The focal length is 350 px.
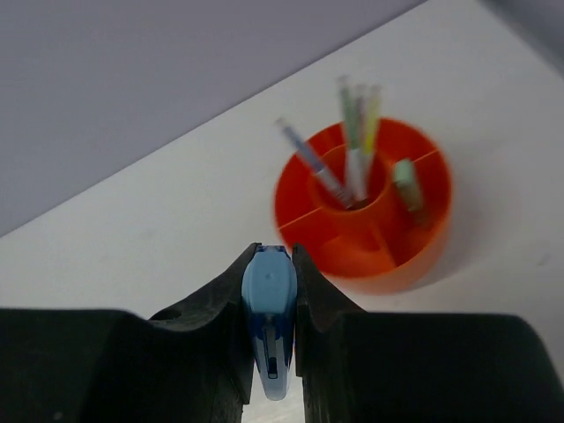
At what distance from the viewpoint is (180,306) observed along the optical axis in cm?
8.2

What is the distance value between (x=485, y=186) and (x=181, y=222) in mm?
367

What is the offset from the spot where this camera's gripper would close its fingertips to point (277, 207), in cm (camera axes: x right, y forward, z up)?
(-0.5, 15.8, 2.0)

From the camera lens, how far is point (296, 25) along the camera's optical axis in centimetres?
45.5

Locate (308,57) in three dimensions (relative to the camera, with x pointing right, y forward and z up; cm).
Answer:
(2.8, 49.9, 21.9)

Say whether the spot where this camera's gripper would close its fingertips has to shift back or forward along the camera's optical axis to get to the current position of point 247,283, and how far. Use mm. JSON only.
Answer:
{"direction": "back", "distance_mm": 57}

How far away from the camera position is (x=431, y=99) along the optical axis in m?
0.407

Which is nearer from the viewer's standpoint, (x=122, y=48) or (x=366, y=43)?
(x=122, y=48)

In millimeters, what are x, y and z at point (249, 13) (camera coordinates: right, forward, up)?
(-49, 425, 242)

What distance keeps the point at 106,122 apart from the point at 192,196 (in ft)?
0.545

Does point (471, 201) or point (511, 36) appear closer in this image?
point (471, 201)

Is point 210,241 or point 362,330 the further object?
point 210,241

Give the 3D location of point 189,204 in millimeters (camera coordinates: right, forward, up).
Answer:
(-138, 477, 6)

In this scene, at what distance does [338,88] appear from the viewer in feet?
1.534

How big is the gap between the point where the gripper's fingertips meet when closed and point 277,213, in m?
0.155

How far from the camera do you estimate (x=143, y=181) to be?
533 mm

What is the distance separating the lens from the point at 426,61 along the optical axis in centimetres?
43.3

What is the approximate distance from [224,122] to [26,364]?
1.702 ft

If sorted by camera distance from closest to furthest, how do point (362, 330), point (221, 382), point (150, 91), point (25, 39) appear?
point (362, 330) → point (221, 382) → point (25, 39) → point (150, 91)

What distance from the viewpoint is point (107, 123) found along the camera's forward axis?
1.615 ft

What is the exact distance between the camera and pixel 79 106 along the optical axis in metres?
0.459

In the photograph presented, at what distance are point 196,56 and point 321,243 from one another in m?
0.300

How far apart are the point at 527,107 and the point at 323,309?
0.393 metres

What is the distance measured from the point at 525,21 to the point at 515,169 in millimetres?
225

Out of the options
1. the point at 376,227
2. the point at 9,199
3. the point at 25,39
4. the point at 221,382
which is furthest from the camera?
the point at 9,199

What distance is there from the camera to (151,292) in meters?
0.440

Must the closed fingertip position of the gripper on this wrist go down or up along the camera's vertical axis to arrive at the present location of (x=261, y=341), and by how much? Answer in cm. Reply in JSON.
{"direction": "down", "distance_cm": 1.7}
